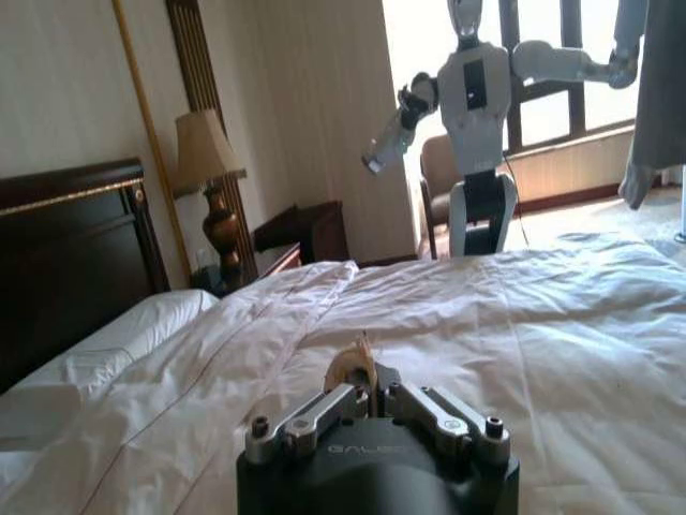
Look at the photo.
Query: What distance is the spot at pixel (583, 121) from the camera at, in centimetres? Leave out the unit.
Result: 374.5
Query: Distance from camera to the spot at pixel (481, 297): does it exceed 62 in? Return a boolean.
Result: false
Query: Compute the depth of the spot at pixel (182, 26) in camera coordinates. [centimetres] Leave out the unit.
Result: 226.4
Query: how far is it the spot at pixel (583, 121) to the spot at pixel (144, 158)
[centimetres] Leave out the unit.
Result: 416.6
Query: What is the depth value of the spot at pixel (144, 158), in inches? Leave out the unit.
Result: 75.5
